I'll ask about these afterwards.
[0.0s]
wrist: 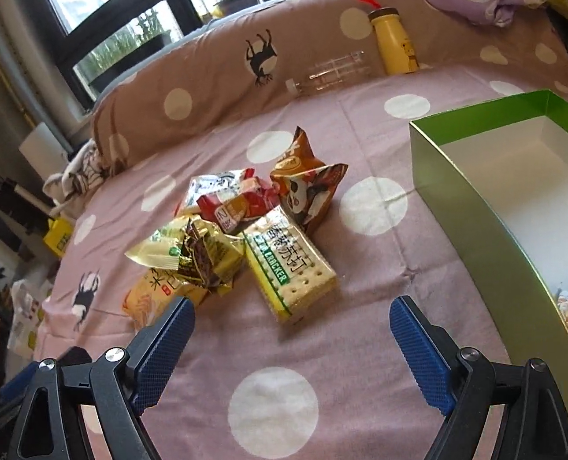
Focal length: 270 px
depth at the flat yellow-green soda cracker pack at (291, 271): 0.21m
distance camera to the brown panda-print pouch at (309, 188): 0.22m
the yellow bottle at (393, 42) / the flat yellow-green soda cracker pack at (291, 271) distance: 0.45m
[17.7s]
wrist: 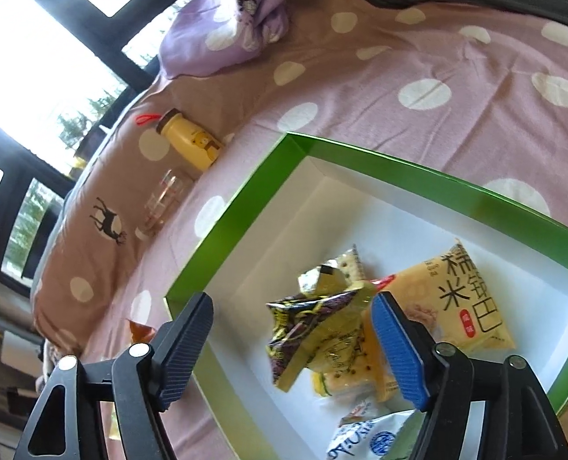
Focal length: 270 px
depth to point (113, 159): 0.49m
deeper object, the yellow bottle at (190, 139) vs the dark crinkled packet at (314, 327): the yellow bottle
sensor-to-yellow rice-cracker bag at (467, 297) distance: 0.13m
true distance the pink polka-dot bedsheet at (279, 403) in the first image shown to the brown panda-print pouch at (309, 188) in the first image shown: 0.17m
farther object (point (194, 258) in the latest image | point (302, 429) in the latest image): point (194, 258) in the latest image
